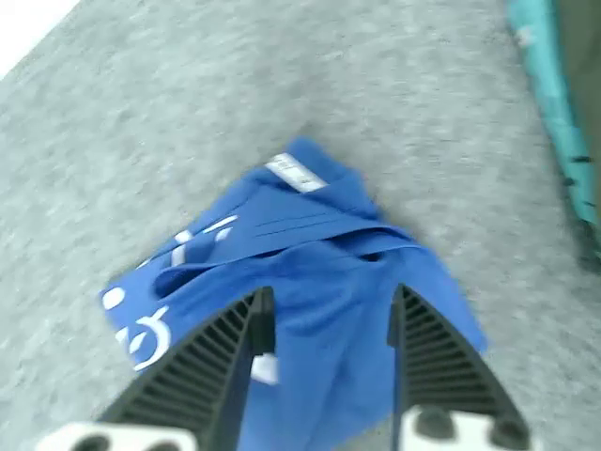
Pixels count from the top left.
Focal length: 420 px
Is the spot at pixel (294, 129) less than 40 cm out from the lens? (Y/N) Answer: Y.
